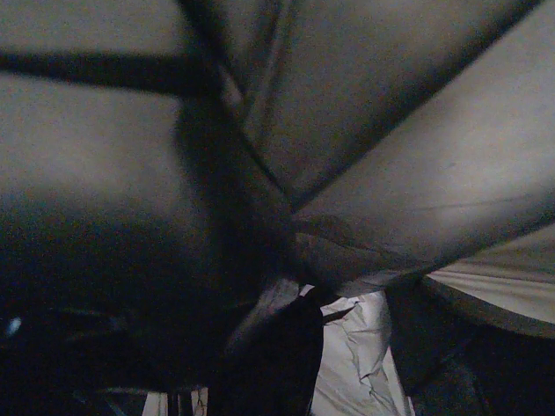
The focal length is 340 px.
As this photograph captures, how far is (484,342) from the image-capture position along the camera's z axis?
10.1 centimetres

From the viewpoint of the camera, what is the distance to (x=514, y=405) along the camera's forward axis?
63 millimetres

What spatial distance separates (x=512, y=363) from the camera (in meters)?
0.090

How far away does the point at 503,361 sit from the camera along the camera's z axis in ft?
0.307
